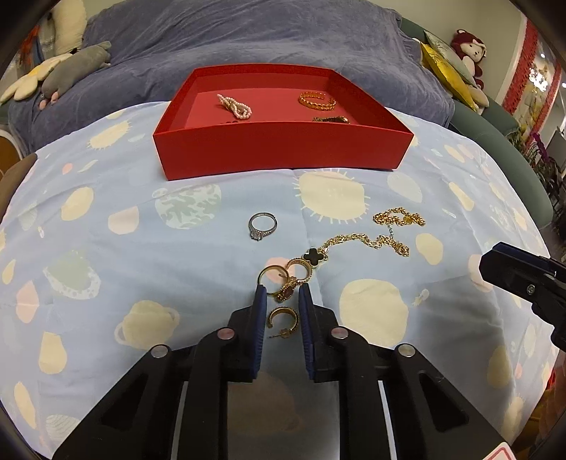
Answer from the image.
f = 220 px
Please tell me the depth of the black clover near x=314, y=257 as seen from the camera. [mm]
147 mm
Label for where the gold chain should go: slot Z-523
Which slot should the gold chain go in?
The gold chain should go in slot Z-523.
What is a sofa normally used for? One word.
Sitting
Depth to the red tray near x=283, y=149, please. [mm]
173 mm
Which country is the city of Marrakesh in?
Marrakesh is in Morocco.
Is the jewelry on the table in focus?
Yes, the jewelry on the table looks reasonably sharp.
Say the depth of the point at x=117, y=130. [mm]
215 mm
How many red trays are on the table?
There is one red tray on the table.
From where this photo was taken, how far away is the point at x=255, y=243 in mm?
148 mm
